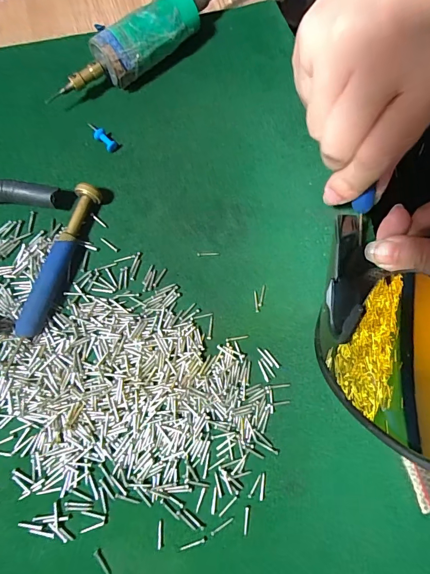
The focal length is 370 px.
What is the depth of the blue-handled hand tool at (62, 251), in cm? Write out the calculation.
Edge pixels: (92, 186), (25, 338)
Actual size across the line of sight ≈ 8.9 cm
Size in pixels = √((92 - 25)² + (338 - 186)²) = 166 px
Distance from the camera = focal length × actual size / size in pixels = 370 × 8.9 / 166 = 19.8 cm
